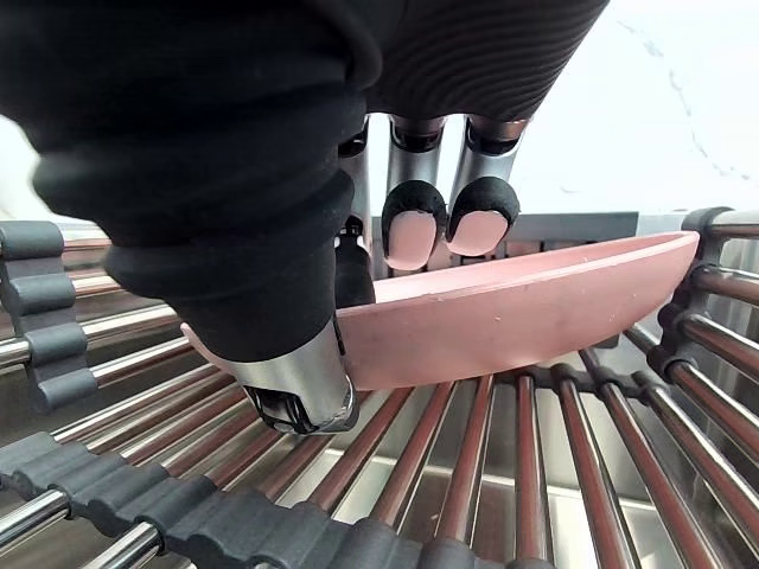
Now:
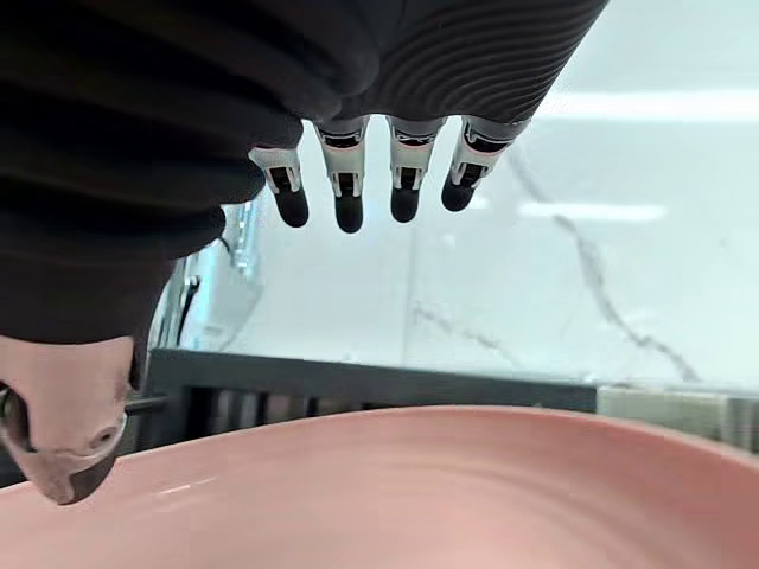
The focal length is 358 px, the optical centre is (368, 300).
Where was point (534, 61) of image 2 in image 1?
on the gripper
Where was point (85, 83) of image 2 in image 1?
on the gripper
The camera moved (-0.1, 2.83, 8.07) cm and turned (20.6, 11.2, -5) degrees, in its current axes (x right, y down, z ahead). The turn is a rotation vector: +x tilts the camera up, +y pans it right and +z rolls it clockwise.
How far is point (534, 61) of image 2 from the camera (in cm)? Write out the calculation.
Same point in image 1: it moves with the camera, so can't triangulate
Depth ≈ 6.3 cm
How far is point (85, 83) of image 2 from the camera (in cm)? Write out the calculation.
Same point in image 1: it moves with the camera, so can't triangulate
Depth ≈ 3.5 cm
